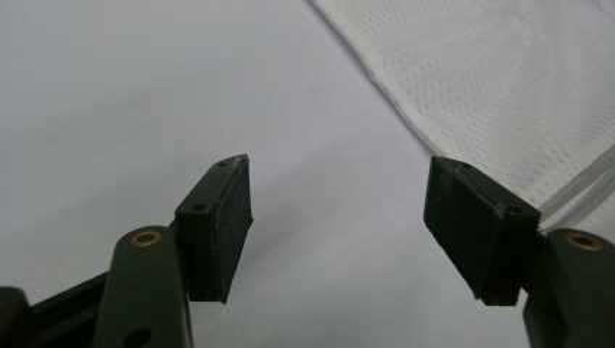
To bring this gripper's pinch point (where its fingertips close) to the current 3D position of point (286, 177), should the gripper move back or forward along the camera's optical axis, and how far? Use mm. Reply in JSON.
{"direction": "forward", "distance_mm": 43}

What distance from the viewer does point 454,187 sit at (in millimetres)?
90

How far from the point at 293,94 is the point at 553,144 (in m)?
0.173

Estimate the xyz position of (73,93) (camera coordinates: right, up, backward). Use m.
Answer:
(-0.112, 0.038, -0.150)

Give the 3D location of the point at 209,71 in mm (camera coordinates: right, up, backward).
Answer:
(-53, 55, -171)

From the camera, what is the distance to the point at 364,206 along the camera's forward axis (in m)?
0.158

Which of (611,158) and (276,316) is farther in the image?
(611,158)

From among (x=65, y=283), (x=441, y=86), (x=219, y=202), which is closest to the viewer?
(x=219, y=202)

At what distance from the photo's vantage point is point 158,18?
17.9 centimetres

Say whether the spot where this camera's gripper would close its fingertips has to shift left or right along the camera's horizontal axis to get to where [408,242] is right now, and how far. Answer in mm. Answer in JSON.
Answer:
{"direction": "right", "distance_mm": 40}

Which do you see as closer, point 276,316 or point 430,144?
point 276,316

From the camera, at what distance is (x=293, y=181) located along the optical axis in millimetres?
155

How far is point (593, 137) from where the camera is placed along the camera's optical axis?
217mm

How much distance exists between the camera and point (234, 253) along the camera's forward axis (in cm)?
8.7

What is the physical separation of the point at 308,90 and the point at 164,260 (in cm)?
13.7

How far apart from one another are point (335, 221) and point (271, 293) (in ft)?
0.145

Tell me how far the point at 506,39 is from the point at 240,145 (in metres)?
0.225

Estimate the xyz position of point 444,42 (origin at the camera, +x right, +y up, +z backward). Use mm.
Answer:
(99, 93, -223)

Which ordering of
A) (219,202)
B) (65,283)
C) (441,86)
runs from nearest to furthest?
(219,202)
(65,283)
(441,86)

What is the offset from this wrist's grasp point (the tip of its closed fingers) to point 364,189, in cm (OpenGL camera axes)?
(2.0, -0.2, -5.0)

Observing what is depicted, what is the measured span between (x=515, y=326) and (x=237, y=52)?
7.97 inches

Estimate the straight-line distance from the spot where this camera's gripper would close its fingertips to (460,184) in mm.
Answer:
41

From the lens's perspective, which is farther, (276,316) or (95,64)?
(95,64)

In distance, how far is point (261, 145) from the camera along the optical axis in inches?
6.26

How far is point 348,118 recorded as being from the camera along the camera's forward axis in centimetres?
17.8

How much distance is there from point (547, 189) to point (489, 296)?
0.152m

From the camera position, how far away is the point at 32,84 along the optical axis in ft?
0.482
